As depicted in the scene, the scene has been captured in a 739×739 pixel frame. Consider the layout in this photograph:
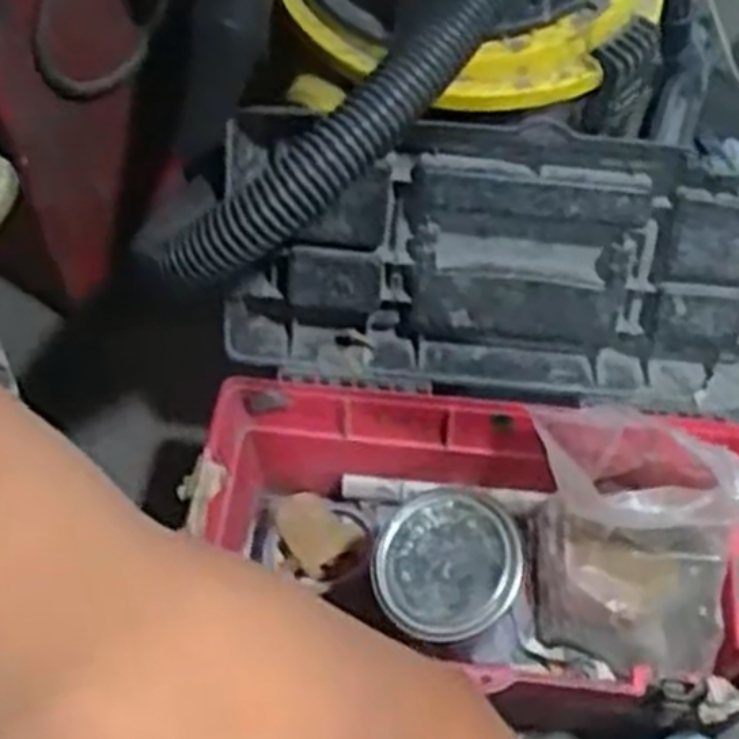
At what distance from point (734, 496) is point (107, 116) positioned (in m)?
0.59

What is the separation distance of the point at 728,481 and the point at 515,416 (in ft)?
0.56

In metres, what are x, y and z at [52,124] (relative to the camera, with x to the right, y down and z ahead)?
(-0.258, -0.202, 0.879)

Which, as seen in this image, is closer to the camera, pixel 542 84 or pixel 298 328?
pixel 542 84

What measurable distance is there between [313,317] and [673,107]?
0.62 m

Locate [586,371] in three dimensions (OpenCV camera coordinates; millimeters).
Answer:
(169, 1, 817)

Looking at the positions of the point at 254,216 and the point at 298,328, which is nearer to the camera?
the point at 254,216

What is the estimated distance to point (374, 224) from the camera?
755mm

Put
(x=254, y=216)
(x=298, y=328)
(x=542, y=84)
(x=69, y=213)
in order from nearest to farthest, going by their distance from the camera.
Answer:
(x=254, y=216)
(x=542, y=84)
(x=298, y=328)
(x=69, y=213)

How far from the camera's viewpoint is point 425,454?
2.820 ft

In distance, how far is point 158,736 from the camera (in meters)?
0.28

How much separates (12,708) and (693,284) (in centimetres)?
61.0

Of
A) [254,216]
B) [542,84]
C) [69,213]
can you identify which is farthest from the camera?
[69,213]

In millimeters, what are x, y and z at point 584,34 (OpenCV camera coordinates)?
(153, -239, 723)

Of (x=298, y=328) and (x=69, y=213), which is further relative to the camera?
(x=69, y=213)

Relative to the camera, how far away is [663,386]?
814mm

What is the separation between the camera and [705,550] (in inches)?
30.37

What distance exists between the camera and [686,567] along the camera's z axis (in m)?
0.78

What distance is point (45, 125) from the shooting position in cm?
87.4

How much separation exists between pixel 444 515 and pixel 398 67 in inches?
12.97

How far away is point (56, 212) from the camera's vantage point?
93.0cm

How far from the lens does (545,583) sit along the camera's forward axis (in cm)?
81.8

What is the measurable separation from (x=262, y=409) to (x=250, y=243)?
0.25 meters
